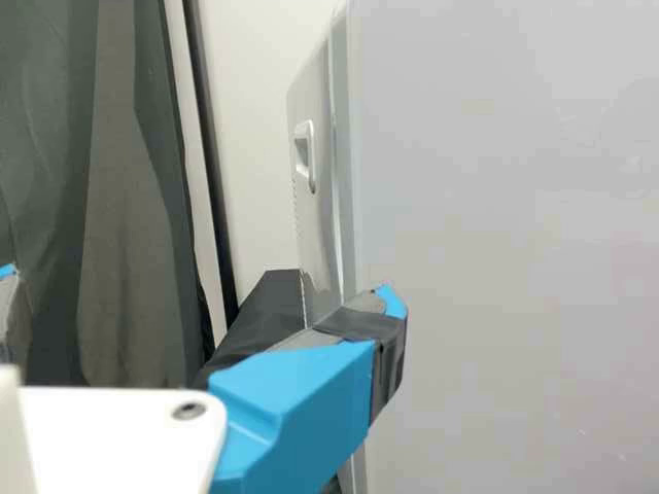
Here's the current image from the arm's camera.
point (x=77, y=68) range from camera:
901 mm
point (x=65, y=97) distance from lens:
887 mm
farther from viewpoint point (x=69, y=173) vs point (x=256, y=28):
point (x=256, y=28)
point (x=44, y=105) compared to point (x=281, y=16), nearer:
point (x=44, y=105)
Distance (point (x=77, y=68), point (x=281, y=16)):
456 mm
